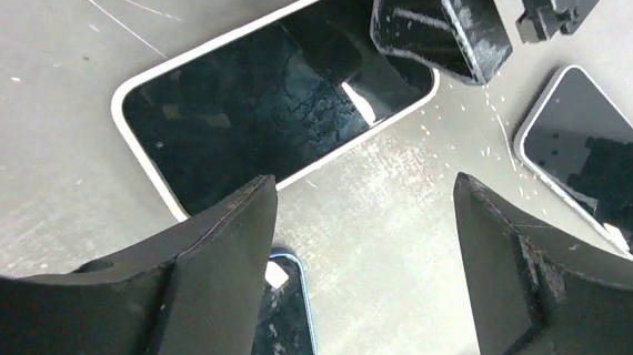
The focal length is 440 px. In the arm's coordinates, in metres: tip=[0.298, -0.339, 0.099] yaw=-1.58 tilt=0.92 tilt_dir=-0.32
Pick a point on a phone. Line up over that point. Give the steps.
Phone: pixel (255, 113)
Where the gripper would land: (313, 168)
Offset right in the picture ≈ -0.028 m
Offset up in the picture ≈ 0.027 m
Picture right, in the arm's axes = (cos(yaw), sin(yaw)) = (cos(-1.58), sin(-1.58)) = (-0.009, -1.000)
Picture up, in the arm's axes = (-sin(yaw), cos(yaw)) = (1.000, -0.009)
Move = offset right * picture right + offset up * picture up = -0.028 * (-0.009, -1.000) + 0.027 * (1.000, -0.009) = (0.027, 0.028) m
New position = tip + move = (0.298, -0.339) + (0.027, 0.028) = (0.325, -0.311) m
Distance to move = sqrt(0.027^2 + 0.028^2) = 0.039 m
Lined up before the move (within 0.02 m)? 0.039 >= 0.02, so no
